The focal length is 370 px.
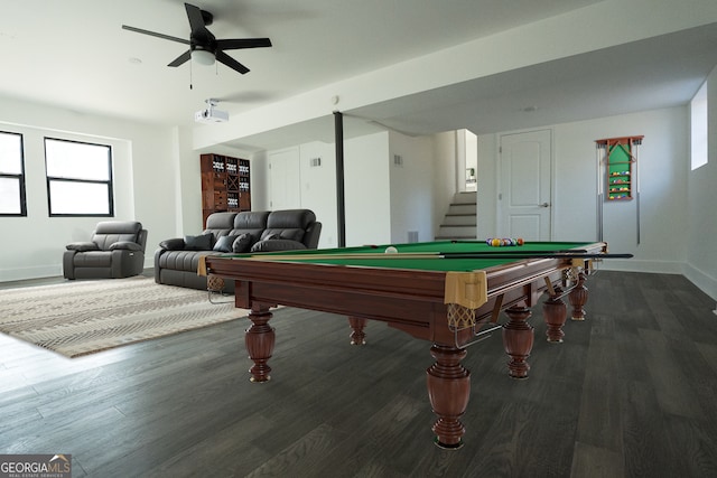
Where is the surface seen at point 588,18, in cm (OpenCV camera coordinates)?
(214, -205, 345)

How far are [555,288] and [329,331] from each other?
60.1 inches

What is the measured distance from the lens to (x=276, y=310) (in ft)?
11.2

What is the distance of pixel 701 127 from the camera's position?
4691 millimetres

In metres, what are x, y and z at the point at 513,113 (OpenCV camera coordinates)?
(2.38, -1.93, 5.69)

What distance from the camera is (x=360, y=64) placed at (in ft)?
15.5

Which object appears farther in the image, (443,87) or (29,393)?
(443,87)

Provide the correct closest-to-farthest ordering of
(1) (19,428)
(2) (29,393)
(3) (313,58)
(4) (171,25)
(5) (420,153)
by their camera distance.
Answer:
(1) (19,428), (2) (29,393), (4) (171,25), (3) (313,58), (5) (420,153)

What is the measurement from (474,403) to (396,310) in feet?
2.19

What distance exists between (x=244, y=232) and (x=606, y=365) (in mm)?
4286

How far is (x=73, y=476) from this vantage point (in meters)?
1.13

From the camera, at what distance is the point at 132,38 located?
13.0ft

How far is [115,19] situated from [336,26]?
84.8 inches

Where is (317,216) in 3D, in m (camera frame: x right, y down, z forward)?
(-0.87, -0.48, 7.88)

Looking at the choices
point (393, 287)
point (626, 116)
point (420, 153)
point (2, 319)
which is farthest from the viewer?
point (420, 153)

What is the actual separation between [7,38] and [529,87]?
5759 millimetres

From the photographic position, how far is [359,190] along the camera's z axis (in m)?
7.10

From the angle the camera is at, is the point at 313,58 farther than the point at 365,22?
Yes

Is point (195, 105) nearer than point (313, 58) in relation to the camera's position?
No

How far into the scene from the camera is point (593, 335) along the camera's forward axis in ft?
8.23

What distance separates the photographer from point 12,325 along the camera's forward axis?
2.97 meters

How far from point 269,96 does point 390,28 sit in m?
2.76

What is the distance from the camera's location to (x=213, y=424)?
1422 mm
